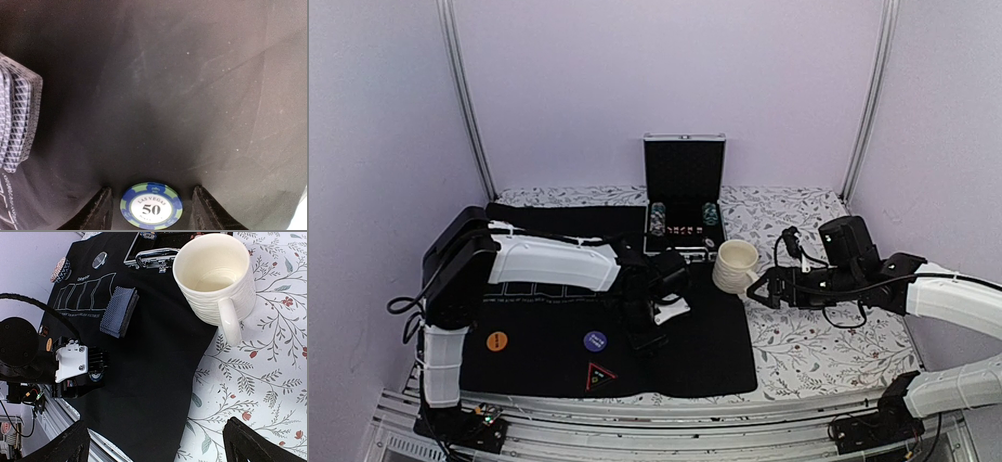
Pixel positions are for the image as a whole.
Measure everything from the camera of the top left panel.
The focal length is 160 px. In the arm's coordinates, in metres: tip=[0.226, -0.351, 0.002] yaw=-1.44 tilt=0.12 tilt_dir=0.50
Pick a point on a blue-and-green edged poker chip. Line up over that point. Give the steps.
Blue-and-green edged poker chip: pixel (151, 207)
Where the gripper would land: (152, 195)
Error right in the image ≈ 0.000 m
Error up in the image ≈ 0.000 m
Image right, in the arm's axes = (cos(yaw), sin(yaw)) = (cos(-1.44), sin(-1.44)) = (0.130, -0.991)
Image up, in the arm's axes = (-sin(yaw), cos(yaw)) = (0.991, 0.130)
Move = error right * image right + error up * image up = 0.000 * (0.130, -0.991) + 0.000 * (0.991, 0.130) = (0.000, 0.000) m
Goal = tip + move = (0.226, -0.351) + (0.000, 0.000) = (0.226, -0.351) m
Length of the move = sqrt(0.000^2 + 0.000^2) = 0.000 m
Already lined up (within 0.02 m)? 0.000 < 0.02, so yes
